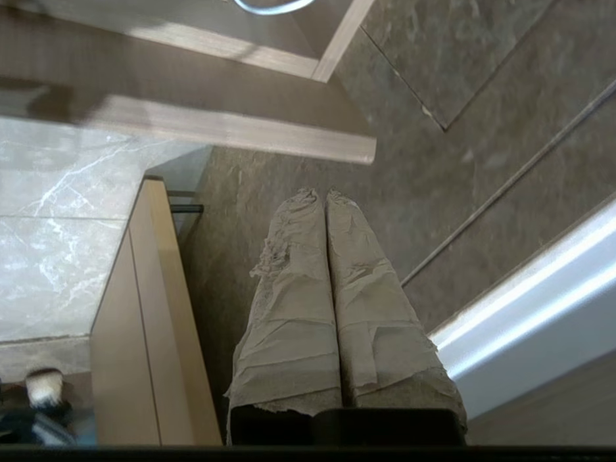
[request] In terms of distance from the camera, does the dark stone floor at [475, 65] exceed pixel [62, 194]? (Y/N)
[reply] N.
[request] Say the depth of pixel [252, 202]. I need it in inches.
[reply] 29.6
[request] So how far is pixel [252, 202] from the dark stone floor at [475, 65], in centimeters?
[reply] 45.5
